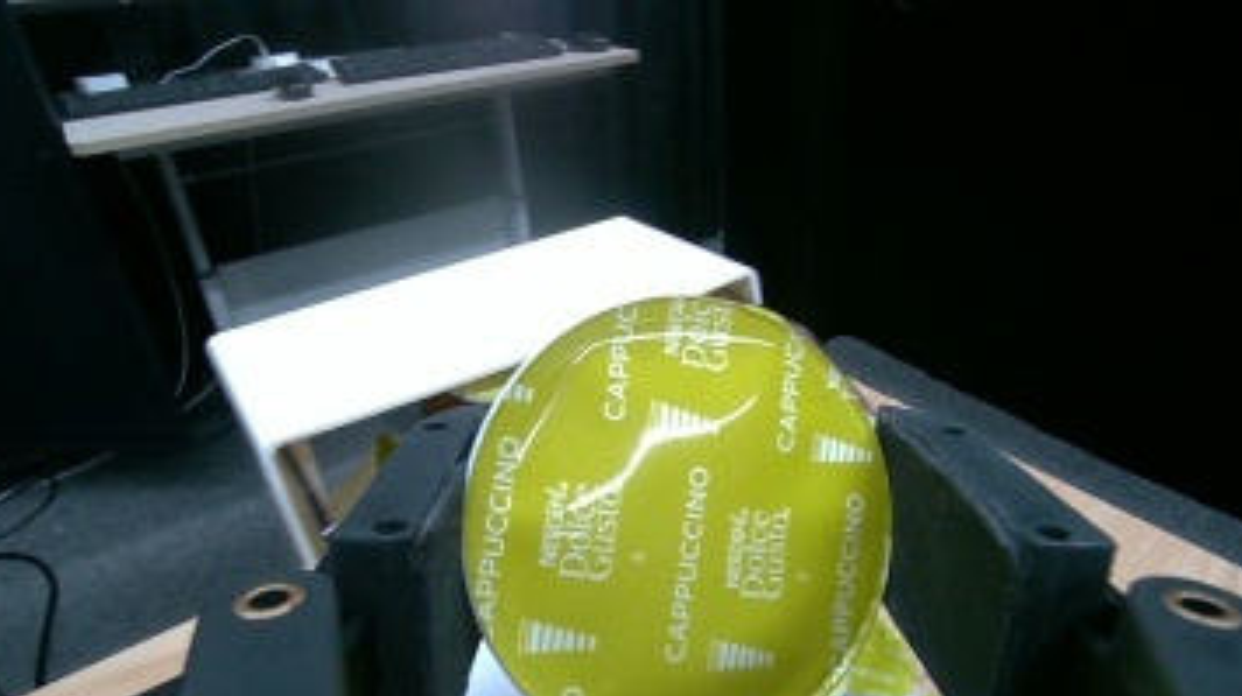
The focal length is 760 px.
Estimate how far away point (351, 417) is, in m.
0.163
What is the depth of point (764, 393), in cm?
7.8
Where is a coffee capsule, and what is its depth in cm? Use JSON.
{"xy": [673, 526], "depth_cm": 7.4}
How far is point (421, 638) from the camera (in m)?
0.070
